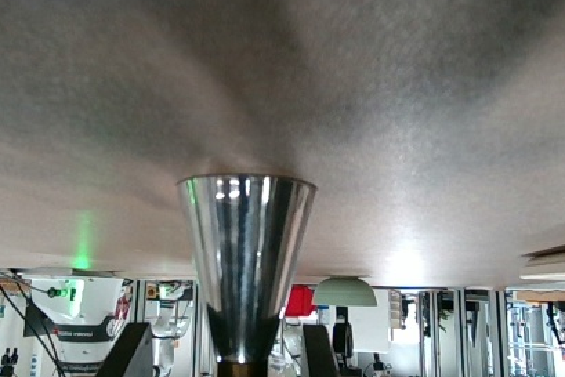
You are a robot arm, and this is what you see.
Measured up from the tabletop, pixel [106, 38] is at 0.000 metres.
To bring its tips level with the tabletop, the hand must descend 0.049 metres.
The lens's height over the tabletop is 0.030 metres.
